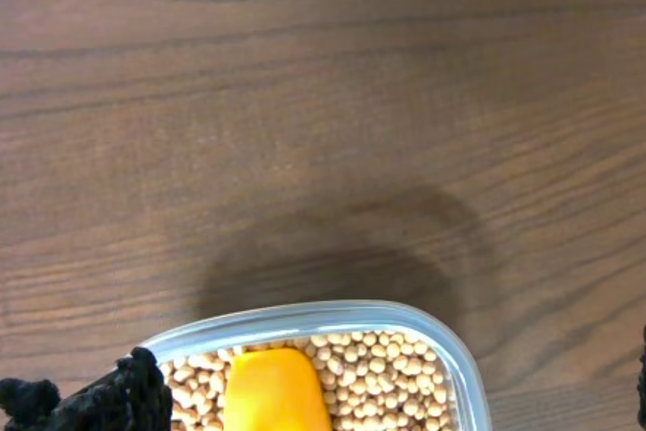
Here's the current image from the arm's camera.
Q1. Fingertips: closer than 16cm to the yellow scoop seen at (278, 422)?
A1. Yes

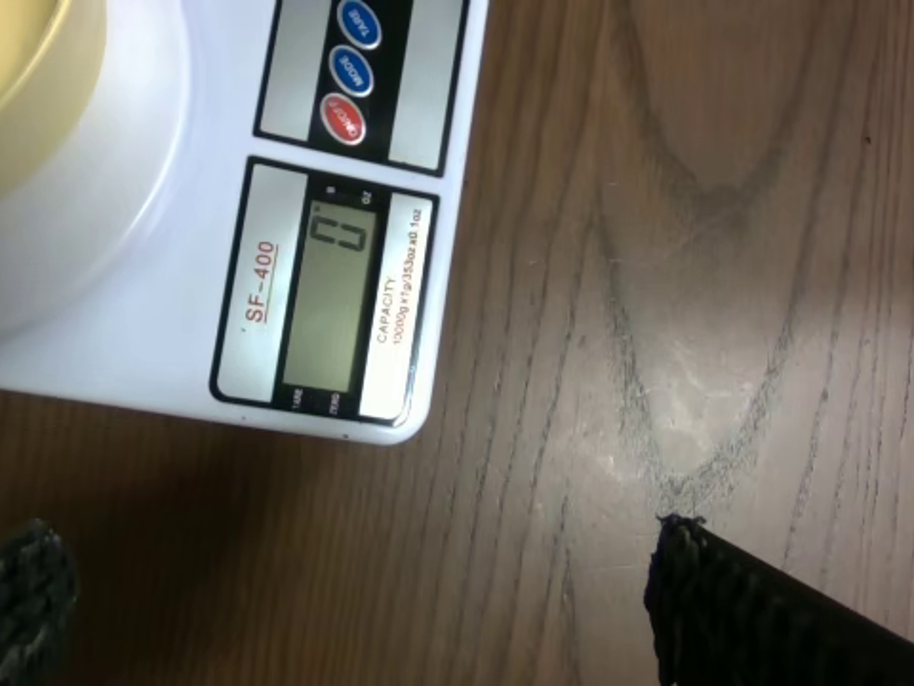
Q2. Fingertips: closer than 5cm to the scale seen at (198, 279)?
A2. No

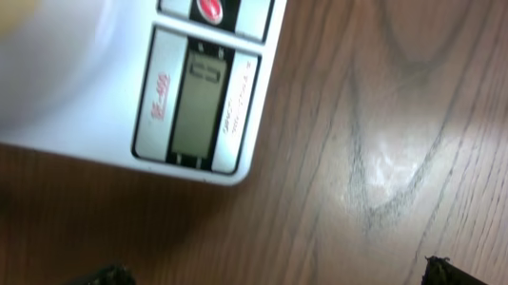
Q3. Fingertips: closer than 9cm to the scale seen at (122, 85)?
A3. No

